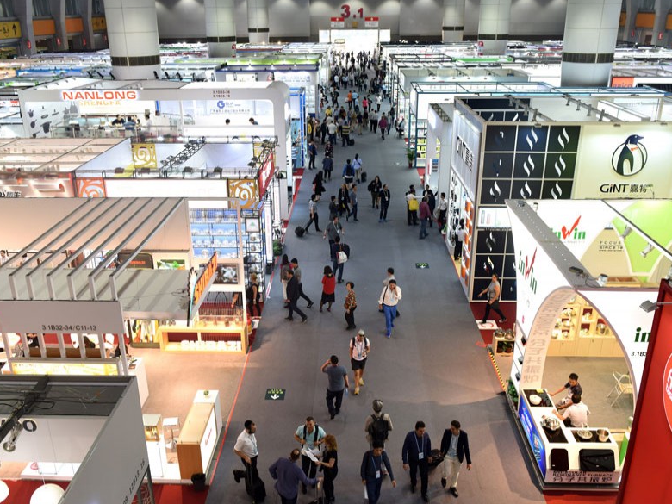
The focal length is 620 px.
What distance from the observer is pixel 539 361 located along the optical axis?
8.31 m

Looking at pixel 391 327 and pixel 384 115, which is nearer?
pixel 391 327

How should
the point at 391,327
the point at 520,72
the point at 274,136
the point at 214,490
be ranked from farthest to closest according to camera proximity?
the point at 520,72 > the point at 274,136 > the point at 391,327 > the point at 214,490

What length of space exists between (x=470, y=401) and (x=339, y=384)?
79.1 inches

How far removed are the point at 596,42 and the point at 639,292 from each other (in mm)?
13708

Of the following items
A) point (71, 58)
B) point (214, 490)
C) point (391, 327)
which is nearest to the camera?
point (214, 490)

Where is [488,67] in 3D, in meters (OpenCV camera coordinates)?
(6.27, -7.56, 25.09)

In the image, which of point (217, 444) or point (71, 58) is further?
point (71, 58)

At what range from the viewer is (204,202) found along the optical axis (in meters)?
10.7

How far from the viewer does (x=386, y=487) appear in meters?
7.42

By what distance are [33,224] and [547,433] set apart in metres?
7.96

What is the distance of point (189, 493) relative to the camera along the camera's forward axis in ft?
24.2

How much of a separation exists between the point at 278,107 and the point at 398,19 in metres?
42.3

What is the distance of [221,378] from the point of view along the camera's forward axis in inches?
378

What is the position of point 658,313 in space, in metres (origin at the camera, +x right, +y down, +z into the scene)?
(2.41, 0.46, 4.54)

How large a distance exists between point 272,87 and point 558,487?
10760mm

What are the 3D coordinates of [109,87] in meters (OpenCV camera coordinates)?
(-5.68, -4.13, 15.59)

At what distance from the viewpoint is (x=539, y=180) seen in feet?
37.2

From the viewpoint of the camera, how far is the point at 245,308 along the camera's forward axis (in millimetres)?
10600

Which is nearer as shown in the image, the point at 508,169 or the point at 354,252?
the point at 508,169

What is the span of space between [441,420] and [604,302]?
3055 mm

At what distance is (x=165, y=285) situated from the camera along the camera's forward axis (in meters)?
8.11

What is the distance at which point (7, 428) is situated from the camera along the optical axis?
13.8ft
